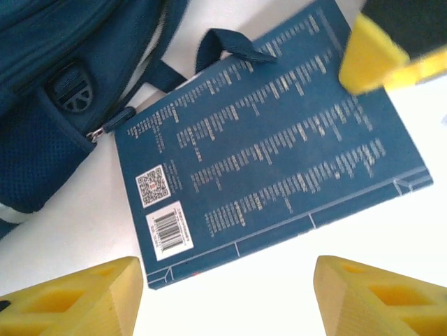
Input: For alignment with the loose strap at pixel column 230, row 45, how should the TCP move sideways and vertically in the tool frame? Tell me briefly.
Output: Go 2 mm right and 66 mm up.
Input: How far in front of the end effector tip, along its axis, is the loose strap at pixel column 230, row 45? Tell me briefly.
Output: About 122 mm.
